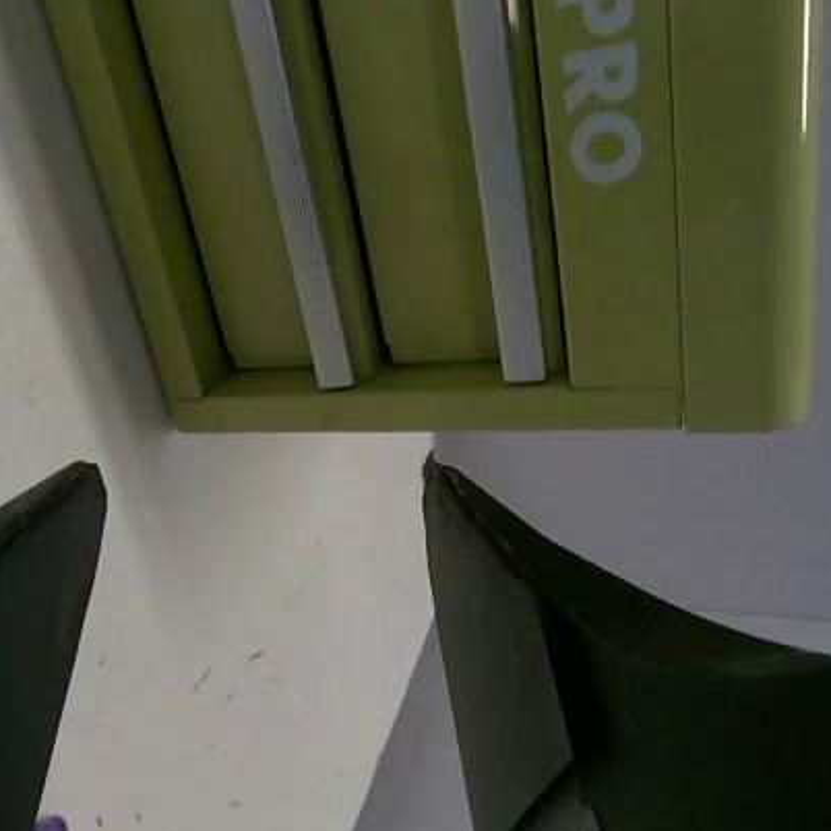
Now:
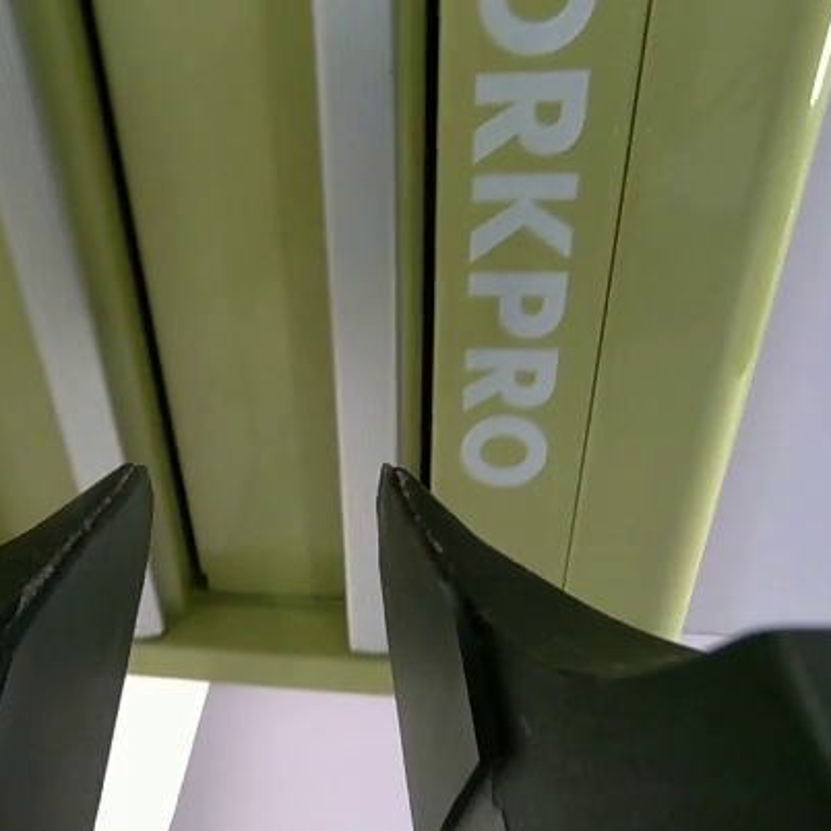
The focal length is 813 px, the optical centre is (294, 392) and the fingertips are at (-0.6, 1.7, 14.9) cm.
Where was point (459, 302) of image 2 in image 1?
[553, 19]
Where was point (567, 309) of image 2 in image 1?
[636, 2]
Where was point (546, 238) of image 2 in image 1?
out of view
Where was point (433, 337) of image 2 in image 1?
[540, 62]
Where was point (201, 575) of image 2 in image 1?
[385, 346]
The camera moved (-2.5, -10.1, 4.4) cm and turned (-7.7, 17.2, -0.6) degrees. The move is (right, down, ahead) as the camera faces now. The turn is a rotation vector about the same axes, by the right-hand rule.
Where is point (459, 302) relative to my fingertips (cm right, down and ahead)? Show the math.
In image 1: (553, 19)
Lens distortion: small
Corrected for the turn = (553, 19) rotated by (7.7, -17.2, 0.6) degrees = (314, -98)
Disparity in y = -98 - 302 = -400 px
Pixels from centre = -98 - 392 = -490 px
Depth = (focal length * move down - pixels from centre * move ahead) / disparity = (813 * (-10.1) - (-490) * 4.4) / (-400) = (-8211.3 - (-2156)) / (-400) = -6055.3 / (-400) = 15.1 cm
Right of the camera = (x - centre x) * depth / focal length = (459 - 294) * 15.1 / 813 = 3.1 cm
Down from the camera = (y - centre y) * depth / focal length = (302 - 392) * 15.1 / 813 = -1.7 cm
From the fingertips = (right, down, depth) - fingertips = (3.1, -1.7, 15.1) - (-0.6, 1.7, 14.9) = (3.7, -3.4, 0.2) cm
If I closed now, would that point be between the fingertips? no
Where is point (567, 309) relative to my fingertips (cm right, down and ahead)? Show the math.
In image 1: (636, 2)
Lens distortion: small
Corrected for the turn = (636, 2) rotated by (7.7, -17.2, 0.6) degrees = (393, -102)
Disparity in y = -102 - 309 = -411 px
Pixels from centre = -102 - 392 = -494 px
Depth = (focal length * move down - pixels from centre * move ahead) / disparity = (813 * (-10.1) - (-494) * 4.4) / (-411) = (-8211.3 - (-2173.6)) / (-411) = -6037.7 / (-411) = 14.7 cm
Right of the camera = (x - centre x) * depth / focal length = (567 - 294) * 14.7 / 813 = 4.9 cm
Down from the camera = (y - centre y) * depth / focal length = (309 - 392) * 14.7 / 813 = -1.5 cm
From the fingertips = (right, down, depth) - fingertips = (4.9, -1.5, 14.7) - (-0.6, 1.7, 14.9) = (5.5, -3.2, -0.2) cm
If I closed now, would that point be between the fingertips? no
